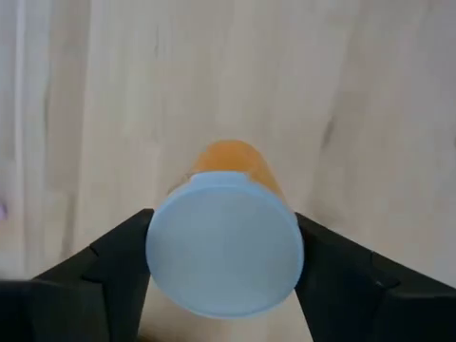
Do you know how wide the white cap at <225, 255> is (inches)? 1.7 in
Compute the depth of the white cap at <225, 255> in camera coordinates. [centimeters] 8.6 cm
